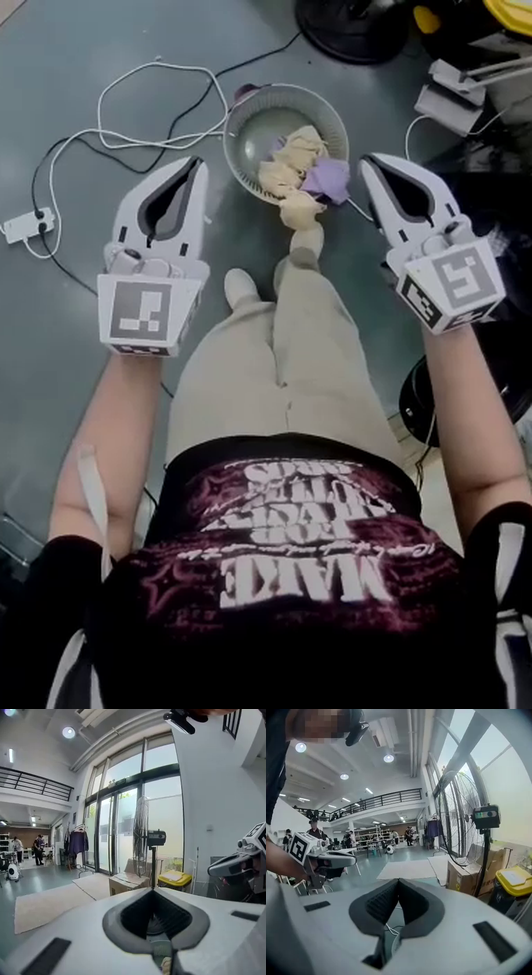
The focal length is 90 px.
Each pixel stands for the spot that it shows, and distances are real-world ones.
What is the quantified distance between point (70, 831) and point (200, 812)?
13.032 feet

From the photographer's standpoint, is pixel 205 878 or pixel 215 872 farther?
pixel 205 878

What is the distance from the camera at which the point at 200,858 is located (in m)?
1.009

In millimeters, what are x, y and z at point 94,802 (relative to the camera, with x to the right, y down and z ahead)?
(-1456, -1433, 3075)

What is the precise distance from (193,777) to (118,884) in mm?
1977

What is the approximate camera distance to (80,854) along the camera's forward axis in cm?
316.0

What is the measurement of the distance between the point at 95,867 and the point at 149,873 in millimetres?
2138

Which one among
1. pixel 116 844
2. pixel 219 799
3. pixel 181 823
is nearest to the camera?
pixel 219 799

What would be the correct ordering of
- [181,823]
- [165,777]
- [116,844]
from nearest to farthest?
[181,823]
[165,777]
[116,844]

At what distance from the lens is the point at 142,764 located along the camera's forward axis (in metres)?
1.892

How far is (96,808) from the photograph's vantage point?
2.773m

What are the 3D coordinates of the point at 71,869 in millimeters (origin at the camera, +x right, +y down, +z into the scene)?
(-2227, 940, 2894)

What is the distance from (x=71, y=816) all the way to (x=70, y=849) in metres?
1.756

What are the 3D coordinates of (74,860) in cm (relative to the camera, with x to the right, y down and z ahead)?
(-223.7, 64.4, 311.1)

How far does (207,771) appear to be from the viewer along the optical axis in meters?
0.900

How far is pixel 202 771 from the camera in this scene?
0.945 metres

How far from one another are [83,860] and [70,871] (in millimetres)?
636

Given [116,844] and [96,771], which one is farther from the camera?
[96,771]

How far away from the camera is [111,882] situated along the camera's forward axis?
1180 millimetres

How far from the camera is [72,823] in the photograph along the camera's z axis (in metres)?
3.318

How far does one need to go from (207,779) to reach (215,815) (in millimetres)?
633

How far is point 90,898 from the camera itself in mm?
1346

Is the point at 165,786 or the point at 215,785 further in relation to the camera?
the point at 165,786
